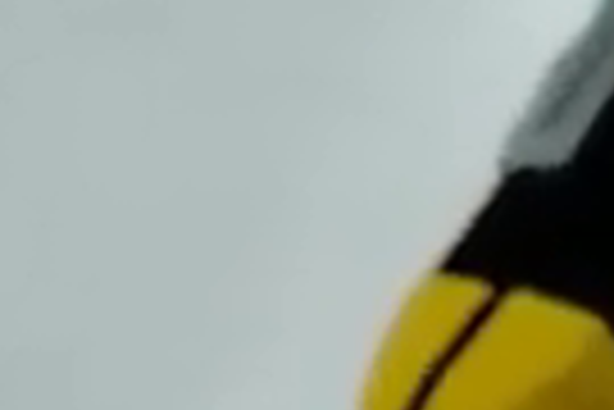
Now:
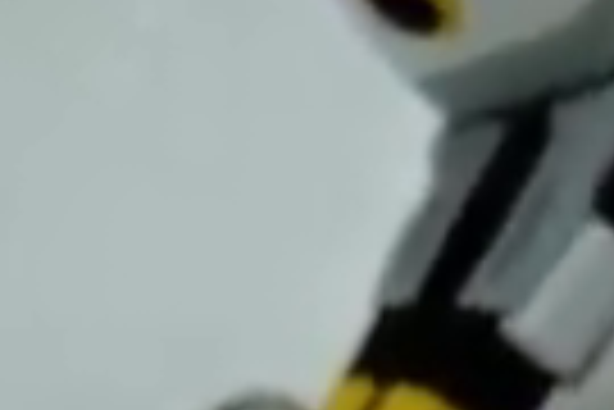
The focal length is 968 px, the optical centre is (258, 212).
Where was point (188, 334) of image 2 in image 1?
[146, 401]
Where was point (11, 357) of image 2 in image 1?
out of view
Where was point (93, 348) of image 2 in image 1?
out of view
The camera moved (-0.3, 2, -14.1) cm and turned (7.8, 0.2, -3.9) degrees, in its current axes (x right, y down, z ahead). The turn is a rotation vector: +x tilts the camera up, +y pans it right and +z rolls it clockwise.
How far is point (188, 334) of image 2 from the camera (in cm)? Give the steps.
In image 1: (146, 401)
Lens distortion: small
Without the rotation = (146, 401) rotated by (-7.8, -0.2, 3.9) degrees = (121, 534)
Shift in y = 534 − 334 = 200 px
Pixels from centre = 534 − 212 = 322 px
Depth = (focal length × move down − pixels from centre × move ahead) / shift = (968 × 2 − 322 × (-14.1)) / 200 = (1936 − (-4540.2)) / 200 = 6476.2 / 200 = 32.4 cm
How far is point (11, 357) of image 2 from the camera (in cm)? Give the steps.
In image 1: out of view, so can't triangulate
Depth by eye ≈ 31.3 cm
